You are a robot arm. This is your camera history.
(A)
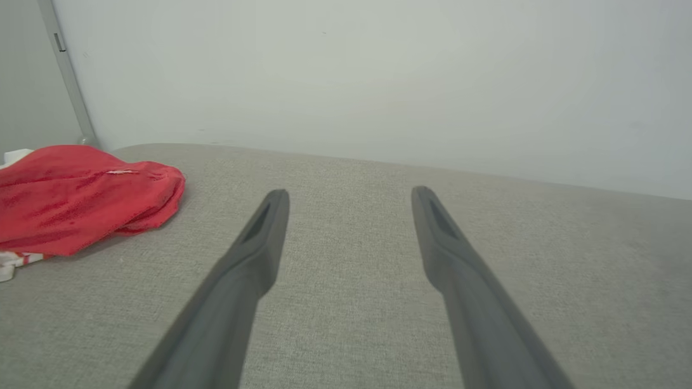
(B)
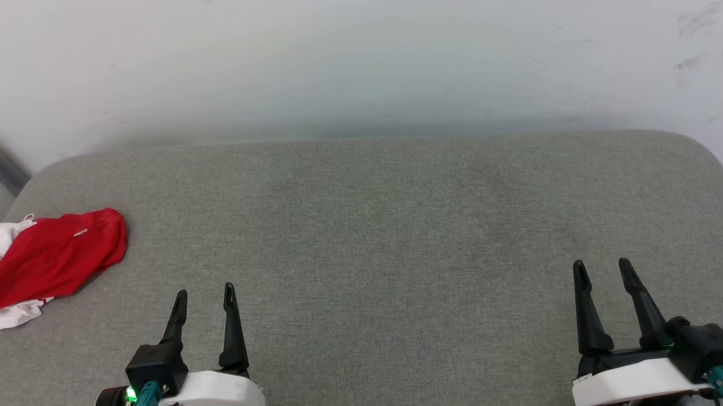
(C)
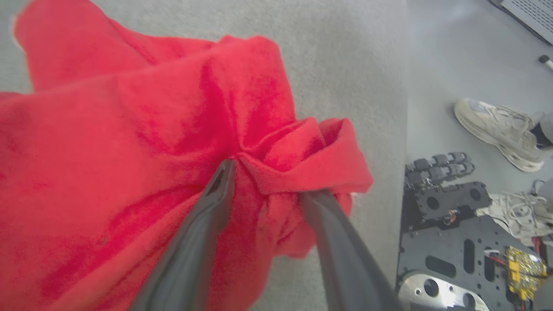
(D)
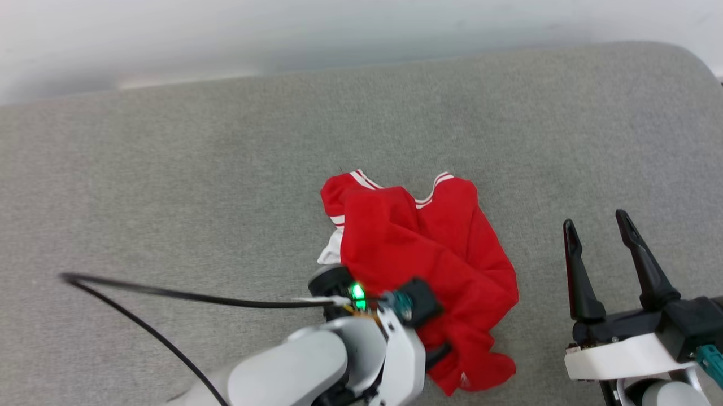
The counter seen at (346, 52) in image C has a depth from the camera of 8.5 in.
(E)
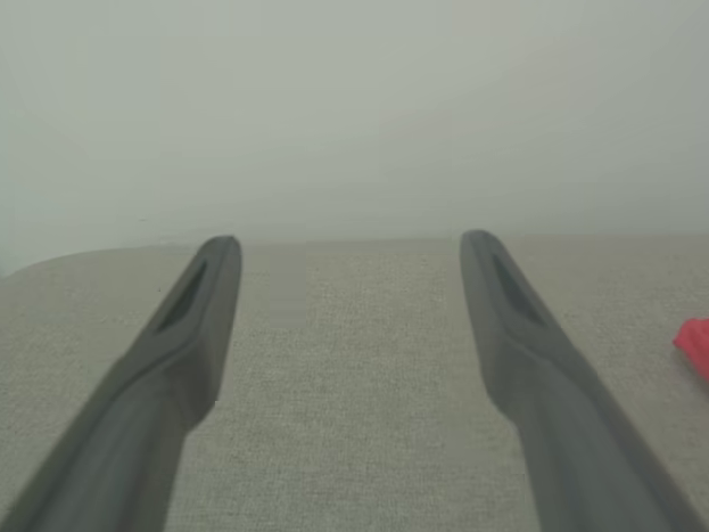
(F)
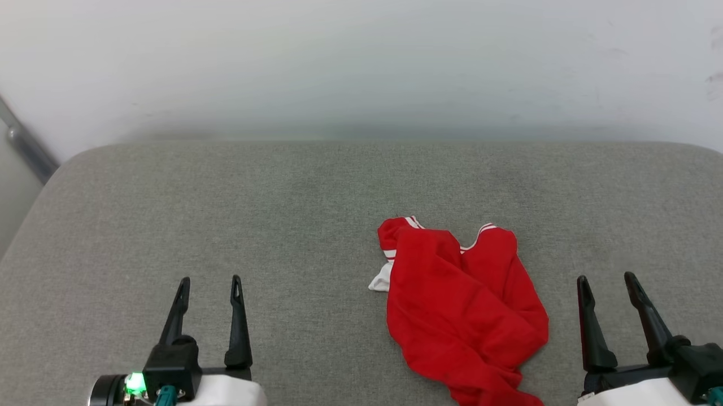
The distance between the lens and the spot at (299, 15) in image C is 8.8 in.
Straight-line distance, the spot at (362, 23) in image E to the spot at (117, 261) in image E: 14.0 in.
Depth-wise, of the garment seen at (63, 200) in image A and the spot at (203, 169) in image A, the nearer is the garment seen at (63, 200) in image A.
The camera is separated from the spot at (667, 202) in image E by 25.9 in.
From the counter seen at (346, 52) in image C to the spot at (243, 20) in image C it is 4.2 in.
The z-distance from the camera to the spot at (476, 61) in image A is 22.0 in.
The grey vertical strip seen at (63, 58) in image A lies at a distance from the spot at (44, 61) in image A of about 1.6 in.
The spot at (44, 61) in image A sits 23.7 in from the camera.
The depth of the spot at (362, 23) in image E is 23.5 in.
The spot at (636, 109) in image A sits 22.2 in from the camera.
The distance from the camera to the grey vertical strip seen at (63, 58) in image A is 25.2 in.
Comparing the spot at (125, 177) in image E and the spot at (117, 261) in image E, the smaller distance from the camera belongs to the spot at (117, 261) in image E.
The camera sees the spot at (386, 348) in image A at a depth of 8.8 in.
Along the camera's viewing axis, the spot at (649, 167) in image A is 24.5 in out.
